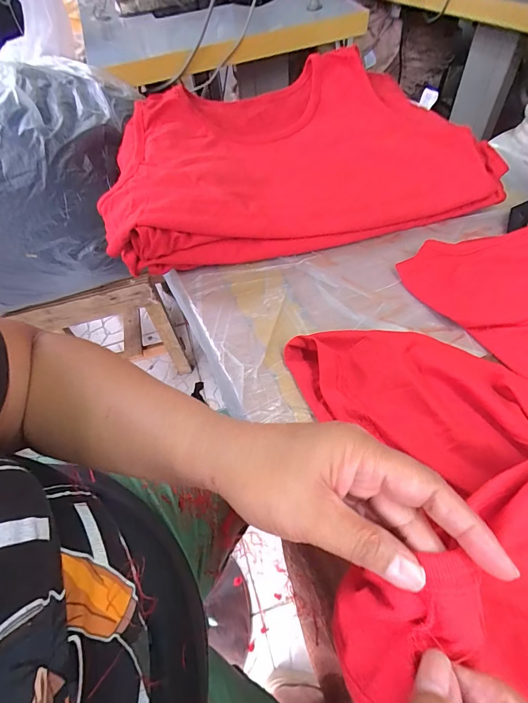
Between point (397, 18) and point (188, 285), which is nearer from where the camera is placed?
point (188, 285)

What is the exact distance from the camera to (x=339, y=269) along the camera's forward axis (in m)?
0.443

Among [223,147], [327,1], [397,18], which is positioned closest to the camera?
[223,147]

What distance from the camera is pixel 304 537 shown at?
6.30 inches

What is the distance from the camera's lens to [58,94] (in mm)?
589

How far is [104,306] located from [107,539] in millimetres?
620

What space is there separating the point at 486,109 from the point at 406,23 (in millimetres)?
337

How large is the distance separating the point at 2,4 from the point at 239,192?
6.223 feet

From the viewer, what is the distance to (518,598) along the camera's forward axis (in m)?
0.196

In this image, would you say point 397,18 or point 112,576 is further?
point 397,18

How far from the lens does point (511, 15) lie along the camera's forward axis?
712 mm

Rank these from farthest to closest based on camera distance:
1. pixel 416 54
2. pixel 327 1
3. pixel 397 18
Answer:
pixel 416 54 > pixel 397 18 > pixel 327 1

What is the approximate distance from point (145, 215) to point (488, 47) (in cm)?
89.7

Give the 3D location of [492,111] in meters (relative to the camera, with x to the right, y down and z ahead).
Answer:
(0.556, -0.584, 0.861)

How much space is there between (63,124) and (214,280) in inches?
14.38

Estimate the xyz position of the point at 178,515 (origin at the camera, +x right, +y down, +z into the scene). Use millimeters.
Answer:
(-95, 182, 393)

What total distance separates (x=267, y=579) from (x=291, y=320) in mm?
720

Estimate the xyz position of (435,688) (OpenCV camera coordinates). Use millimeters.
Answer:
(65, 128, 135)

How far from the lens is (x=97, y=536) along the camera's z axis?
23.7cm

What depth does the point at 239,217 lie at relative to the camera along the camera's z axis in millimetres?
433

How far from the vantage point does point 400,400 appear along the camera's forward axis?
313 mm

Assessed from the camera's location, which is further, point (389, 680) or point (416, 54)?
point (416, 54)

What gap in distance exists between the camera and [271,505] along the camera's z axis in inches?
6.39
